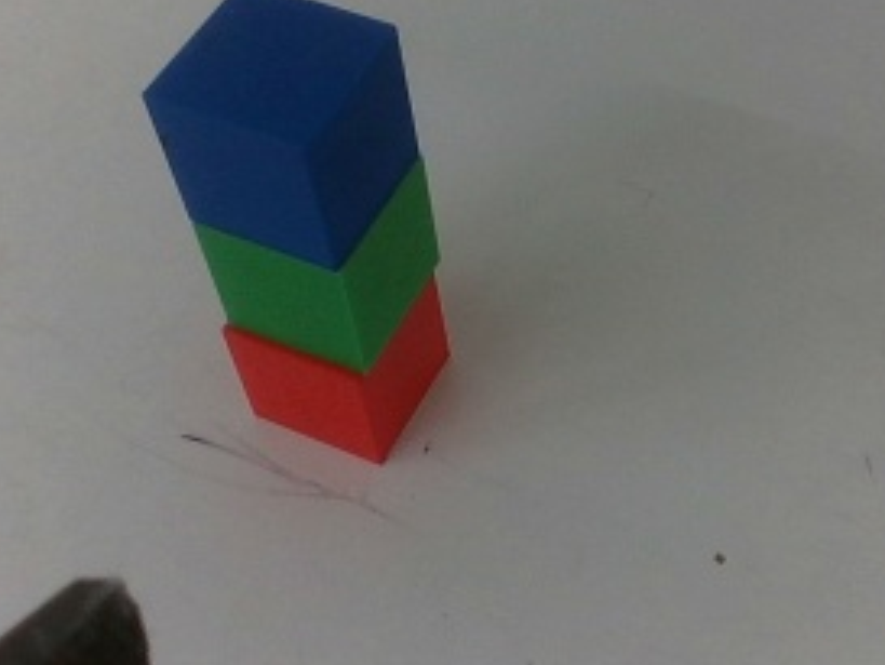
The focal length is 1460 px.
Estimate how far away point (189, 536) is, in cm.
47.6
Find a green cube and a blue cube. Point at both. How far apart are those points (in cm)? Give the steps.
Green cube: pixel (329, 309), depth ≈ 41.9 cm
Blue cube: pixel (277, 98), depth ≈ 36.7 cm
Offset in the image plane ≈ 5.4 cm
Depth offset = 41.9 - 36.7 = 5.2 cm
Straight-line distance = √(offset in the image plane² + depth offset²) = √(5.4² + 5.2²) = 7.5 cm
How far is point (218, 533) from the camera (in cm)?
47.5
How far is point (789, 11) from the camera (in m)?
0.60
